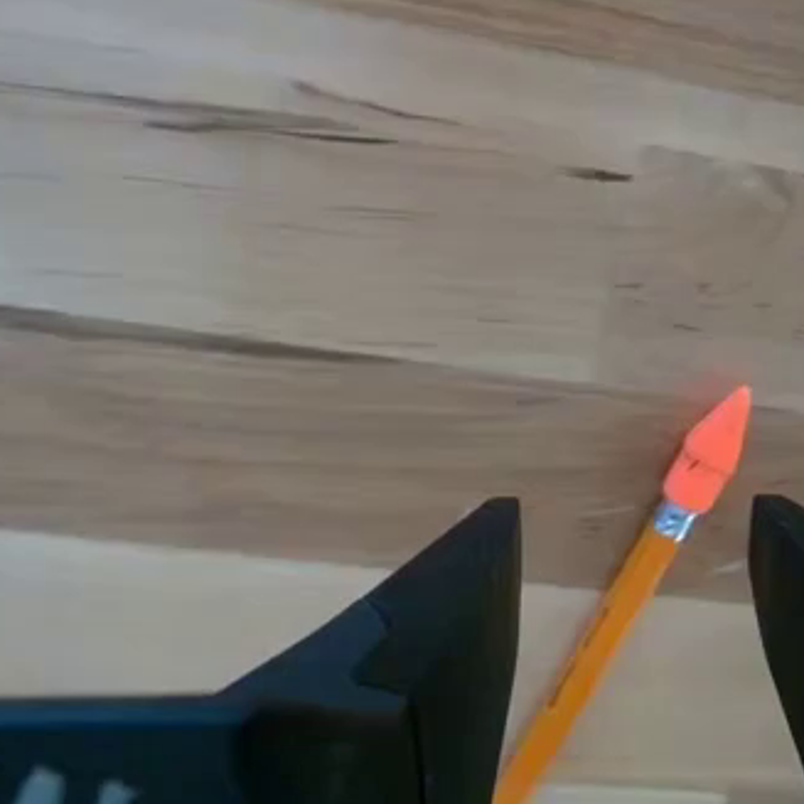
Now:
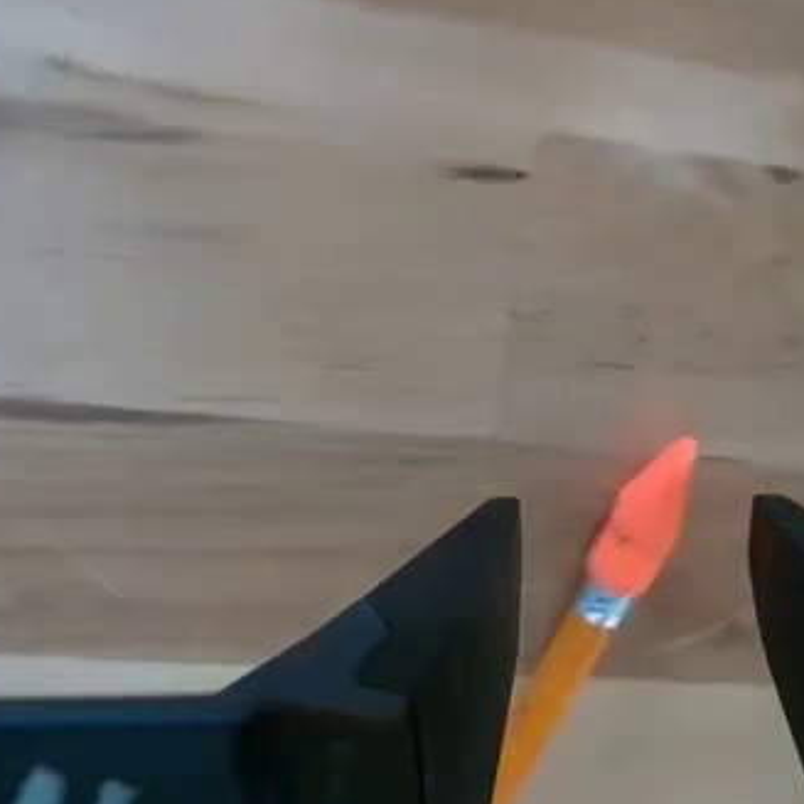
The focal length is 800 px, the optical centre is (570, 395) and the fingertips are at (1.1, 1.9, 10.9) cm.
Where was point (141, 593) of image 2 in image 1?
[305, 501]
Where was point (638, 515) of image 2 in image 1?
[705, 447]
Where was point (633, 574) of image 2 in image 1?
[700, 495]
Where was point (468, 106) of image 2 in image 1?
[591, 126]
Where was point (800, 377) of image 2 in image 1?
out of view
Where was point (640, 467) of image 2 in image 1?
[708, 410]
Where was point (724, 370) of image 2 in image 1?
[774, 334]
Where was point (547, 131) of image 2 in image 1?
[647, 145]
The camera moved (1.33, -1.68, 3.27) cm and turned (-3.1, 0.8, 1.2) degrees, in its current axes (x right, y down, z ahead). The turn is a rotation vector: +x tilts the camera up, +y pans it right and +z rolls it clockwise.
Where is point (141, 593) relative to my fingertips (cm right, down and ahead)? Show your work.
Match in image 1: (305, 501)
Lens distortion: small
Corrected for the turn = (305, 501) rotated by (3.1, -0.8, -1.2) degrees = (296, 463)
Disparity in x = 296 - 141 = 155 px
Pixels from centre = 296 - 570 = -274 px
Depth = (focal length * move right - pixels from centre * move ahead) / disparity = (800 * 1.33 - (-274) * 3.27) / 155 = (1064 - (-895.98)) / 155 = 1959.98 / 155 = 12.6 cm
Right of the camera = (x - centre x) * depth / focal length = (141 - 570) * 12.6 / 800 = -6.8 cm
Down from the camera = (y - centre y) * depth / focal length = (593 - 395) * 12.6 / 800 = 3.1 cm
From the fingertips = (right, down, depth) - fingertips = (-6.8, 3.1, 12.6) - (1.1, 1.9, 10.9) = (-7.9, 1.2, 1.7) cm
Between the fingers? no
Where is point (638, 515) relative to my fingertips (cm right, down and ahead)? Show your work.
Match in image 1: (705, 447)
Lens distortion: small
Corrected for the turn = (705, 447) rotated by (3.1, -0.8, -1.2) degrees = (694, 401)
Disparity in y = 401 - 515 = -114 px
Pixels from centre = 401 - 395 = 6 px
Depth = (focal length * move down - pixels from centre * move ahead) / disparity = (800 * (-1.68) - 6 * 3.27) / (-114) = (-1344 - 19.62) / (-114) = -1363.62 / (-114) = 12.0 cm
Right of the camera = (x - centre x) * depth / focal length = (638 - 570) * 12.0 / 800 = 1.0 cm
Down from the camera = (y - centre y) * depth / focal length = (515 - 395) * 12.0 / 800 = 1.8 cm
From the fingertips = (right, down, depth) - fingertips = (1.0, 1.8, 12.0) - (1.1, 1.9, 10.9) = (-0.1, -0.1, 1.1) cm
Between the fingers? maybe
